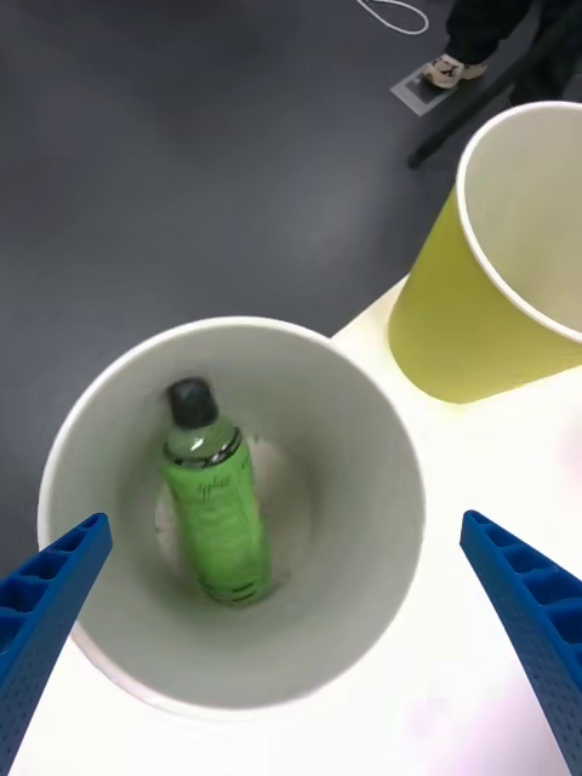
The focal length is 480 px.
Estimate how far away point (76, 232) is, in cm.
140.2
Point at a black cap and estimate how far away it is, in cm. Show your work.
Pixel: (190, 403)
Edges: (188, 378), (198, 427)
Size in pixels = sqrt((198 - 188)**2 + (427 - 378)**2) = 50 px
Physical size ~ 3.4 cm
Depth = focal length * physical size / size in pixels = 480 * 3.4 / 50 = 32.6 cm
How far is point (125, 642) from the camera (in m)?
0.251
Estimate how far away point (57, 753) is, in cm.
39.4
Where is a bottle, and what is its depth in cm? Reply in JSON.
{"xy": [209, 469], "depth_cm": 31.9}
